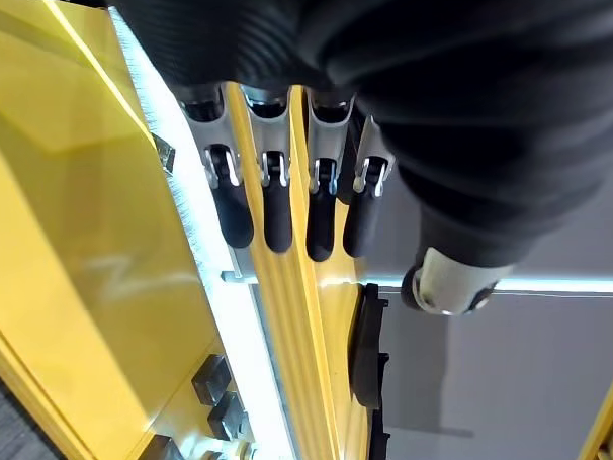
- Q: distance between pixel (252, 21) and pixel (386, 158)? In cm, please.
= 8
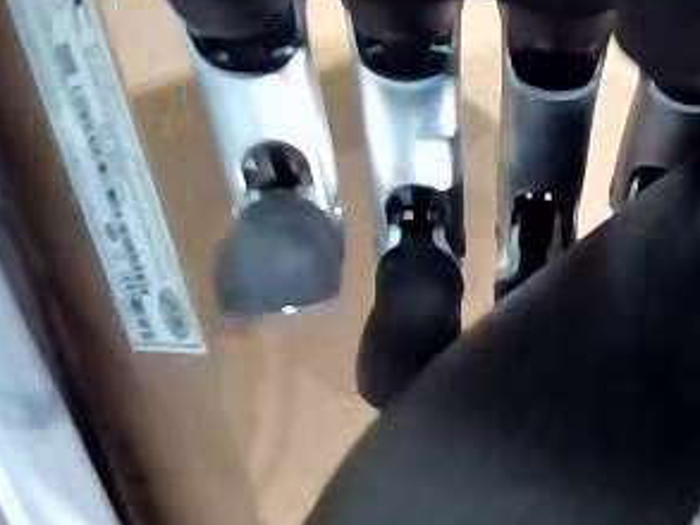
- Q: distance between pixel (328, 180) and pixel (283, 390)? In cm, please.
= 13
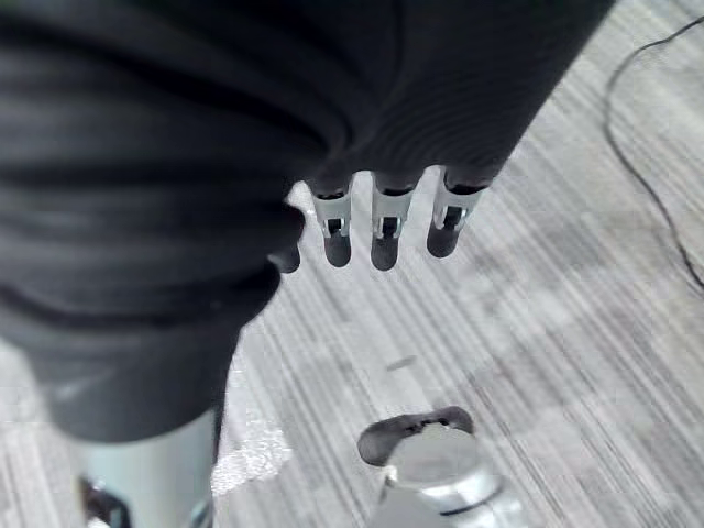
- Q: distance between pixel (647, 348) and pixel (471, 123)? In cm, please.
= 67
